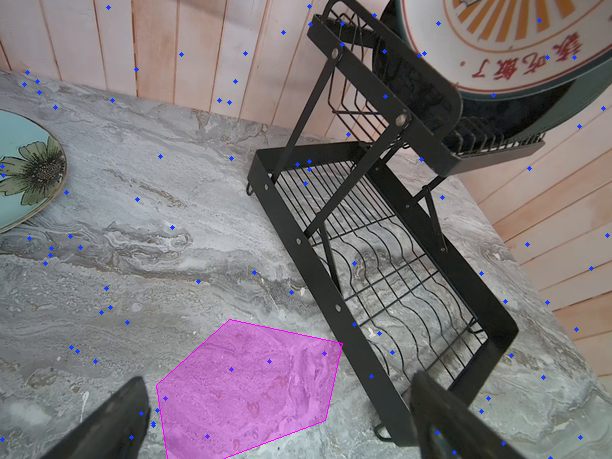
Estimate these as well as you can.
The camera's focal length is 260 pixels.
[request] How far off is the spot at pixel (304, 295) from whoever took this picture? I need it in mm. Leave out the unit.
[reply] 385
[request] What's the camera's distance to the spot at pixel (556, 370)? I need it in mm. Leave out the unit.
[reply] 542
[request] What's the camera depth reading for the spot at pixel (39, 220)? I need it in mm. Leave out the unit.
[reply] 281
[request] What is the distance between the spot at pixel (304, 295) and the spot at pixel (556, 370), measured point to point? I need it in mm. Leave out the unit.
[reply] 518
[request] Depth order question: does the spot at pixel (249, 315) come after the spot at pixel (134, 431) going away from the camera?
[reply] Yep.
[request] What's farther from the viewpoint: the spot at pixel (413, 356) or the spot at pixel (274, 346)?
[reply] spot at pixel (413, 356)
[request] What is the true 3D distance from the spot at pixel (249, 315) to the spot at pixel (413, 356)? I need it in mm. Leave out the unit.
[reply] 258
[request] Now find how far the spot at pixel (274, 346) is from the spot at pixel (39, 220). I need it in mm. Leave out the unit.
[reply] 316
